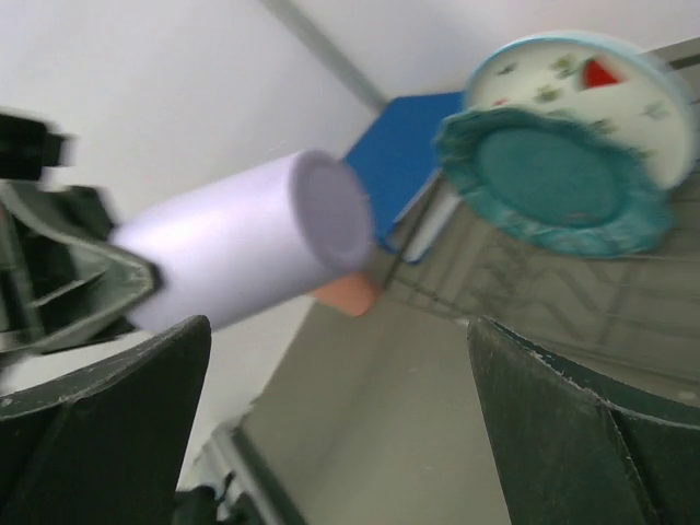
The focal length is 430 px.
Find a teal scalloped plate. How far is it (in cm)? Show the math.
Pixel: (572, 191)
Endpoints: (435, 143), (672, 222)
Size in pixels = √((672 - 435)² + (222 - 143)²) = 250 px
True size ≈ 20.1 cm
Depth = focal length × true size / size in pixels = 430 × 20.1 / 250 = 34.6 cm
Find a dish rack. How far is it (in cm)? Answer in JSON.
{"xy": [628, 311], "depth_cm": 37.7}
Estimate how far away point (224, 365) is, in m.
0.84
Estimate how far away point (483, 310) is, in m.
0.50
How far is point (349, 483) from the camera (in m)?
0.51
